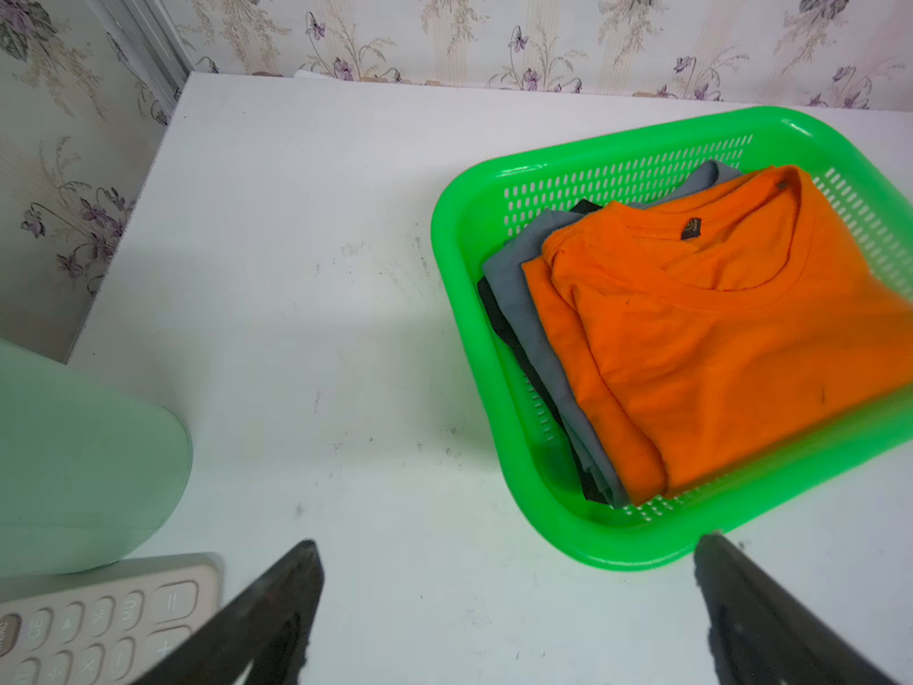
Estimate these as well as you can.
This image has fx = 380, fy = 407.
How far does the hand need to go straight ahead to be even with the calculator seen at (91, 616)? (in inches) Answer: 2.6 in ahead.
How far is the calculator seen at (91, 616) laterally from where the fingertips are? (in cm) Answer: Something like 24.3 cm to the left.
